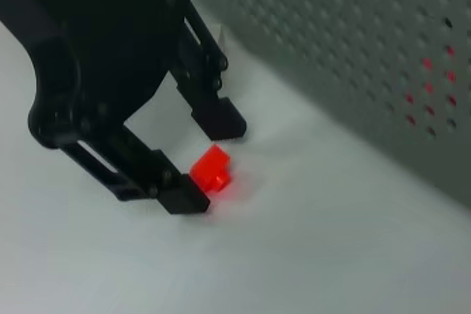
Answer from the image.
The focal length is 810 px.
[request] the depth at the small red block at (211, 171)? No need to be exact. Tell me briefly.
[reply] The small red block at (211, 171) sits 13 in from the camera.
